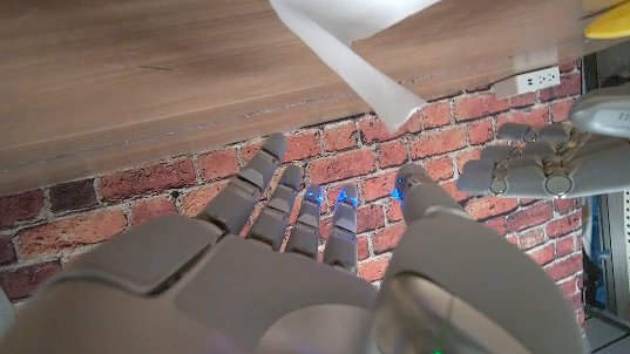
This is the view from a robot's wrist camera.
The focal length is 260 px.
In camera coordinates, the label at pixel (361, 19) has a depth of 17.8 cm.
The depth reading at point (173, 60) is 17.0 cm.
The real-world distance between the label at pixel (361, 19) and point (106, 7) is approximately 13.7 cm.
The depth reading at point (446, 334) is 4.7 cm.
